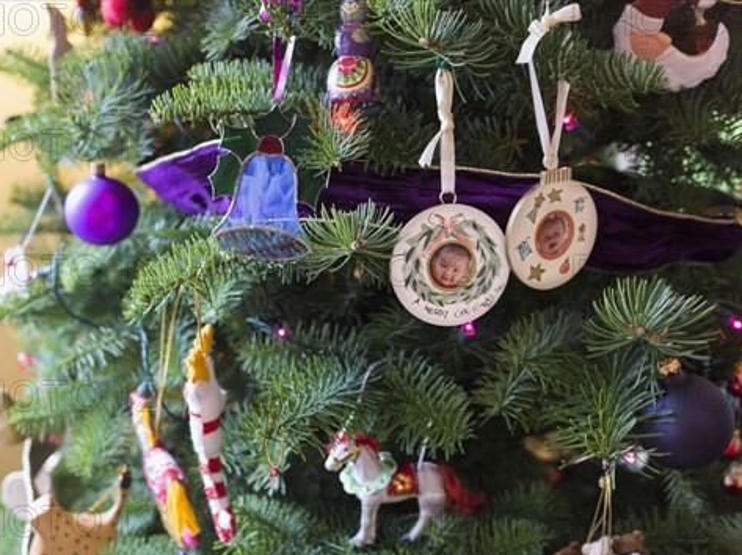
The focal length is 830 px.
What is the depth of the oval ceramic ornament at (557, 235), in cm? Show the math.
Edge pixels: (553, 169), (553, 289)
Real size ≈ 9.2 cm
Size in the image = 289 - 169 = 120 px
Depth = focal length × real size / size in the image = 830 × 9.2 / 120 = 63.6 cm
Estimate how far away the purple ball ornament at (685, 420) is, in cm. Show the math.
Edge pixels: (637, 425), (734, 425)
Real size ≈ 7.4 cm
Size in the image = 734 - 637 = 97 px
Depth = focal length × real size / size in the image = 830 × 7.4 / 97 = 63.3 cm
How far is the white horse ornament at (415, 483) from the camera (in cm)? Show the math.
Edge pixels: (329, 447), (483, 504)
Real size ≈ 14.2 cm
Size in the image = √((483 - 329)² + (504 - 447)²) = 164 px
Depth = focal length × real size / size in the image = 830 × 14.2 / 164 = 71.9 cm
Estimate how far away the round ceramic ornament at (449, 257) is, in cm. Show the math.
Edge pixels: (449, 202), (449, 326)
Real size ≈ 9.2 cm
Size in the image = 326 - 202 = 124 px
Depth = focal length × real size / size in the image = 830 × 9.2 / 124 = 61.6 cm
